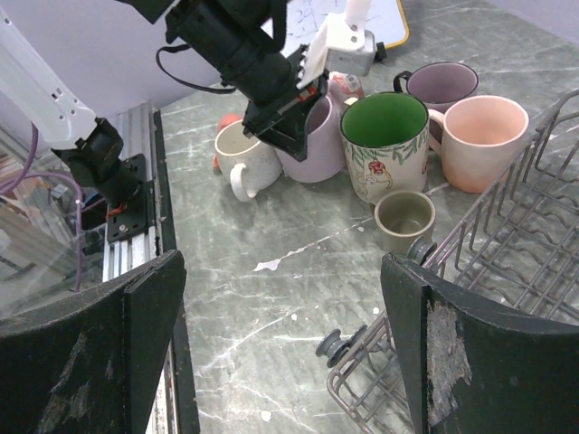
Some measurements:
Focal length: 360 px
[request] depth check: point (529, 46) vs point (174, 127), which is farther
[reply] point (174, 127)
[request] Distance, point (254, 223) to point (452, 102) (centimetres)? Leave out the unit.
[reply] 30.7
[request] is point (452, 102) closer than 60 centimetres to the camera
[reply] Yep.
